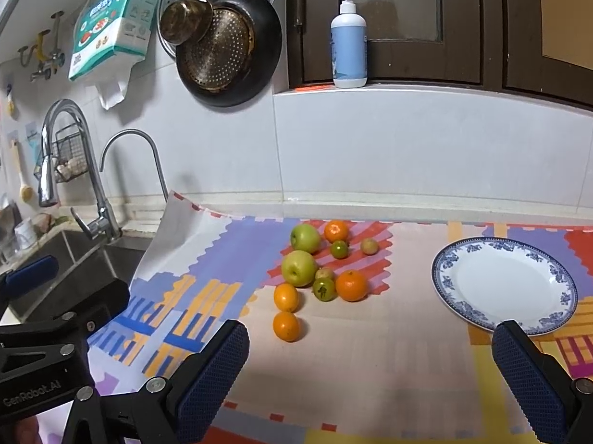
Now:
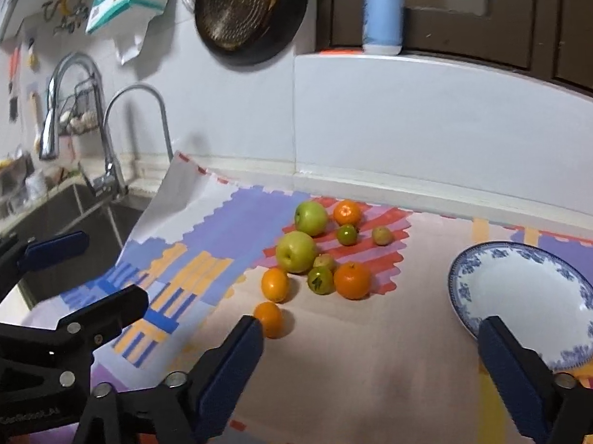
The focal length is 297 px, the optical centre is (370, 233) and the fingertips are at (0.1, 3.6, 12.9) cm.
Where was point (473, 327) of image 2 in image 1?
[460, 309]
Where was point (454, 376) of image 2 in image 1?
[451, 351]
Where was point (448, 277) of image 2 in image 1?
[431, 273]
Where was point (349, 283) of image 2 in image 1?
[350, 287]
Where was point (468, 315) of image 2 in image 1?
[453, 300]
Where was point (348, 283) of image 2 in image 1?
[348, 288]
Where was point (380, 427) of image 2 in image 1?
[397, 400]
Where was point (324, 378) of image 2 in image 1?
[341, 368]
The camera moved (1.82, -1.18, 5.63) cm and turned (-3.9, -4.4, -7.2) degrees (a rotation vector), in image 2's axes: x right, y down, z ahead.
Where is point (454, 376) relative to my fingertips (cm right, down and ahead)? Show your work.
In image 1: (451, 351)
Lens distortion: too large to triangulate
Depth by eye ≈ 24.0 cm
Right of the camera ≈ 7.6 cm
Down from the camera ≈ 13.0 cm
Offset = (right, down, depth) − fingertips = (7.6, 13.0, 24.0) − (0.1, 3.6, 12.9) = (7.5, 9.4, 11.1) cm
Would the fingertips close on that exact spot? no
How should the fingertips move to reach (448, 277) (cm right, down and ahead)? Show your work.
In image 1: (431, 273)
Lens distortion: small
Without the rotation = (431, 273) rotated by (3.9, 4.4, 7.2) degrees = (450, 262)
Shift in y = 262 − 277 = -15 px
Pixels from centre = 262 − 233 = 29 px
Depth = (focal length × move down − pixels from centre × move ahead) ÷ shift = (297 × (-1.18) − 29 × 5.63) ÷ (-15) = (-350.46 − 163.27) ÷ (-15) = -513.73 ÷ (-15) = 34.2 cm
Right of the camera ≈ 9.2 cm
Down from the camera ≈ 5.2 cm
Offset = (right, down, depth) − fingertips = (9.2, 5.2, 34.2) − (0.1, 3.6, 12.9) = (9.1, 1.6, 21.3) cm
Would the fingertips close on that exact spot? no
